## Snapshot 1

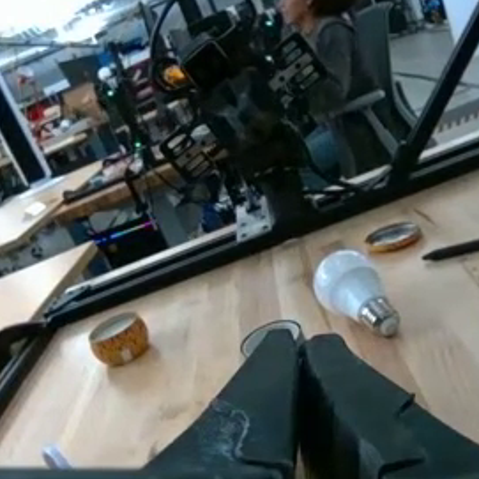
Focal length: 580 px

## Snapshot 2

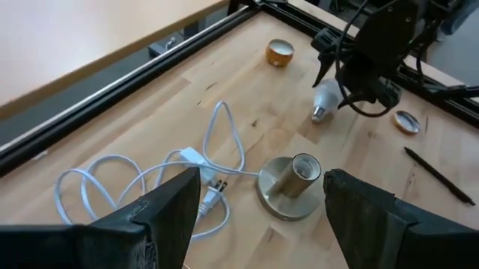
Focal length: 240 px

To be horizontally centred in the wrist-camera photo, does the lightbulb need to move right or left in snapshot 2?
Left.
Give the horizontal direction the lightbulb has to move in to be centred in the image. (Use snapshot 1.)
Left.
